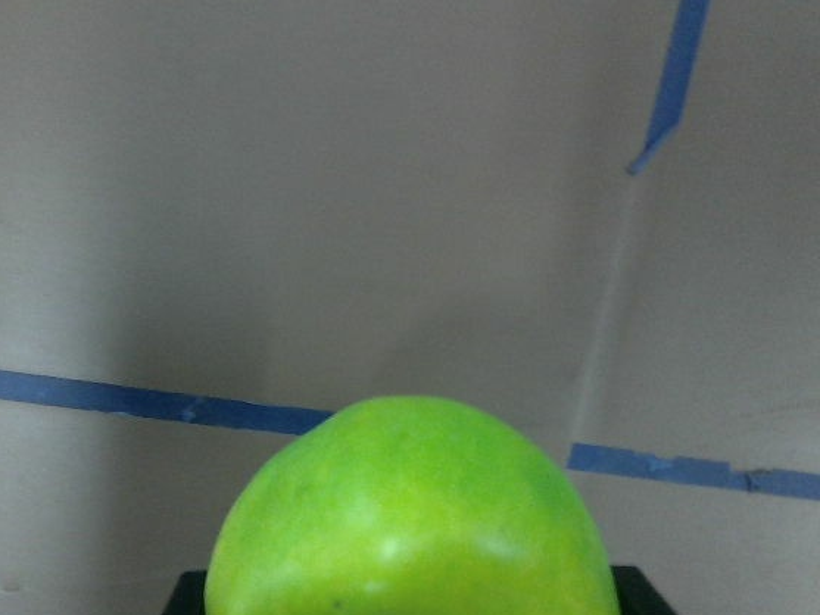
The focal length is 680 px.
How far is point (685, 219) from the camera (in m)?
0.230
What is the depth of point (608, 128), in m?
0.224
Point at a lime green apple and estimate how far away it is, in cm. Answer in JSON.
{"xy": [410, 550], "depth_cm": 11.8}
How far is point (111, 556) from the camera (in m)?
0.239
